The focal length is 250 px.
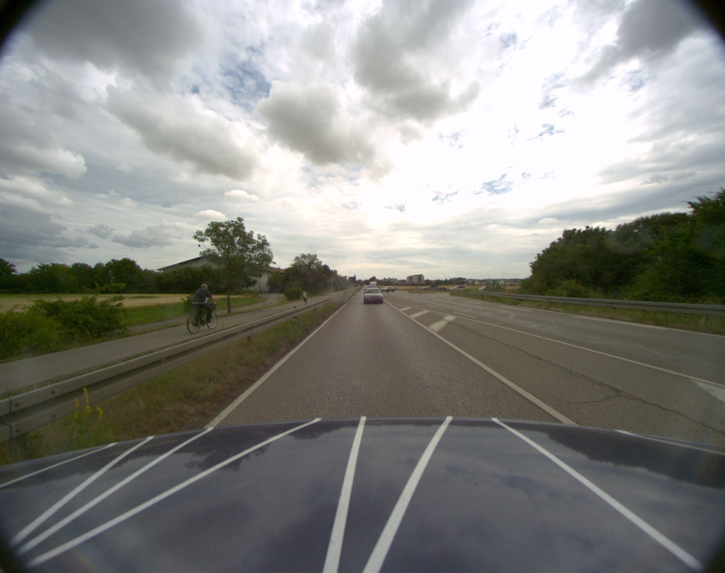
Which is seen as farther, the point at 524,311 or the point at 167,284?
the point at 167,284

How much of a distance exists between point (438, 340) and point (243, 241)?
641 inches

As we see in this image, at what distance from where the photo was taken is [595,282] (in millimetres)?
23233

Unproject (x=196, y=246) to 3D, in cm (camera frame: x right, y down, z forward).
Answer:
(-1082, -274, 1647)

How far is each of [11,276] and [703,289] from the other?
329 ft

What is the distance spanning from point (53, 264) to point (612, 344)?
3428 inches

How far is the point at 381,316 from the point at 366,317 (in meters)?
0.78

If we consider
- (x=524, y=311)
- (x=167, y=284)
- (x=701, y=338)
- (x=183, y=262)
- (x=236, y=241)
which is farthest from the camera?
(x=183, y=262)

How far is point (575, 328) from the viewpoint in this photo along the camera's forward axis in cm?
881

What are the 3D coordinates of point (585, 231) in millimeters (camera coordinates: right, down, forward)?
(29204, -7651, 33556)

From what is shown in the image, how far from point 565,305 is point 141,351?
18078mm

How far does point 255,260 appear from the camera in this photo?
57.5 feet

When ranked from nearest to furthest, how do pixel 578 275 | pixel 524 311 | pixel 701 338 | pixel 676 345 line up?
pixel 676 345 < pixel 701 338 < pixel 524 311 < pixel 578 275

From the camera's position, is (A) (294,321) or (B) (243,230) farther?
(B) (243,230)

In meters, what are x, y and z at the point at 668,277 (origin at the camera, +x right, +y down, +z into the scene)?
(15.68, -0.62, 13.12)

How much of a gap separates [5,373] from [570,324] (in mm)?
16183

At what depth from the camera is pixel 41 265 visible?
53.4m

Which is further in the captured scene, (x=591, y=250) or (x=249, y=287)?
(x=249, y=287)

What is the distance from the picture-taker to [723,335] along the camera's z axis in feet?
22.2

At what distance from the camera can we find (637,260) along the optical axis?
22454 millimetres

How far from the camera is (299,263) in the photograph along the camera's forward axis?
49.9 metres

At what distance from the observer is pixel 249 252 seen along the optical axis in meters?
17.4

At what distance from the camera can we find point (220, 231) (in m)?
17.7
